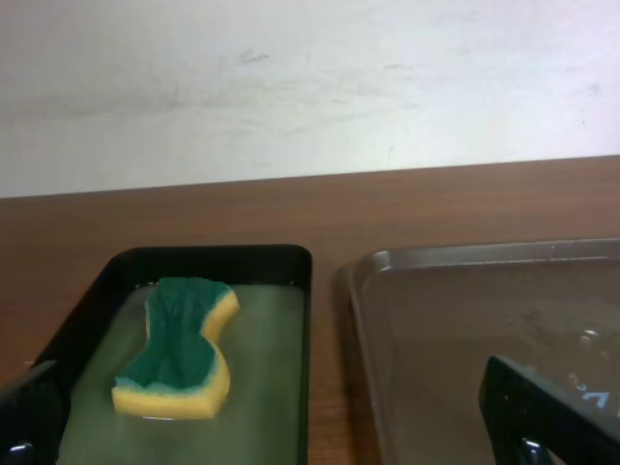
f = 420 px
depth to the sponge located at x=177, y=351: 29.1 centimeters
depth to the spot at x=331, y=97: 57.0 centimeters
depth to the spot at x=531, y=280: 38.8 centimeters
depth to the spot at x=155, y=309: 32.6 centimeters
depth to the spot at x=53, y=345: 28.1 centimeters
